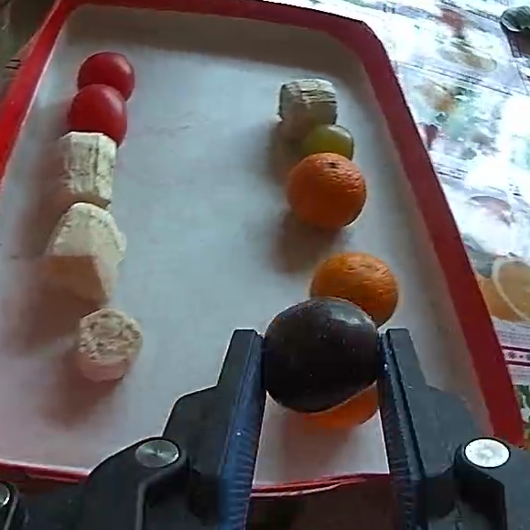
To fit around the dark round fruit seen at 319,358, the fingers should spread 2.4 cm.
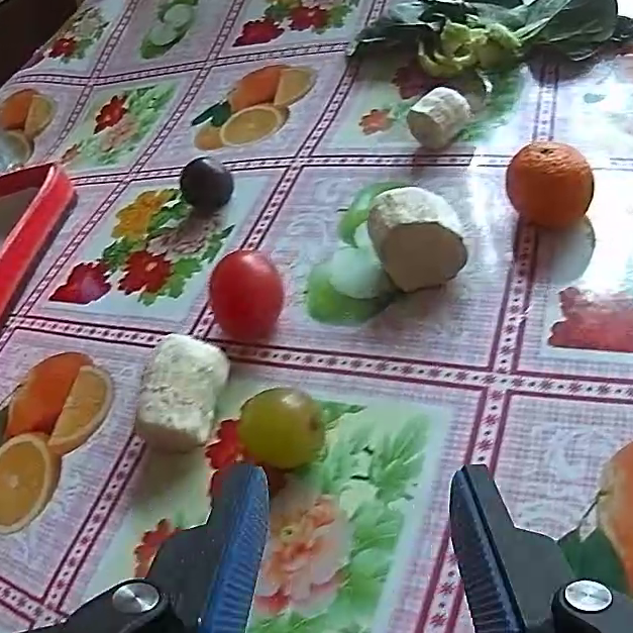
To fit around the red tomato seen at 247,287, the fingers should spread 2.8 cm.
